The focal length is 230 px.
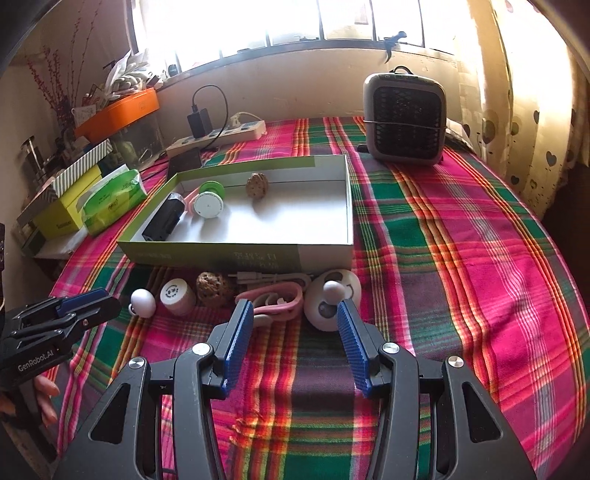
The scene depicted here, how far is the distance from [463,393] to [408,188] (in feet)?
0.802

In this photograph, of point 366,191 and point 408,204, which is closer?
point 408,204

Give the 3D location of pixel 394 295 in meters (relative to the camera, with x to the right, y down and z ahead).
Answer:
(0.075, 0.035, 0.154)

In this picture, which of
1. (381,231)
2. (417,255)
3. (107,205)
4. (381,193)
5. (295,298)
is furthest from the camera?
(107,205)

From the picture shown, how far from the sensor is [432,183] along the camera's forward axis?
250 millimetres

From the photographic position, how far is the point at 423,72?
39.2 cm

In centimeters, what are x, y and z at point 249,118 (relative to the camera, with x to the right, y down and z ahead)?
(-11.4, -33.3, 51.1)

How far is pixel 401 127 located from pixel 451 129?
0.202m

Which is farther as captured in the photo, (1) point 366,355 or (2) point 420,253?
(2) point 420,253

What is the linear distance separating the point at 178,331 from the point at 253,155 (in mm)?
313

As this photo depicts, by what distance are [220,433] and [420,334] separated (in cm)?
14.5

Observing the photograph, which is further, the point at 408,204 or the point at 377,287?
the point at 408,204

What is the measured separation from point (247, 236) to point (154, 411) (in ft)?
0.596

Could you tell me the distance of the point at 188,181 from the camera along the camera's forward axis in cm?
29.8

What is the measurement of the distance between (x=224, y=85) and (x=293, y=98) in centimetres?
20.0

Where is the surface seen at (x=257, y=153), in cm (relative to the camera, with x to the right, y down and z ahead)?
(-6.4, -16.6, 37.1)

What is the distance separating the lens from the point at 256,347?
142 millimetres

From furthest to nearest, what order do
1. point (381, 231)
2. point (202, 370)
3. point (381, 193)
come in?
point (381, 193) → point (381, 231) → point (202, 370)

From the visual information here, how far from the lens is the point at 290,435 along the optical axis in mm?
97

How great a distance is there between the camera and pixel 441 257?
16.9 cm

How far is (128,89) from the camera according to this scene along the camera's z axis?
1.147ft

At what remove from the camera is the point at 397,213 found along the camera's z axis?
0.704 feet

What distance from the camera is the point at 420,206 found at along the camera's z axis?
217mm
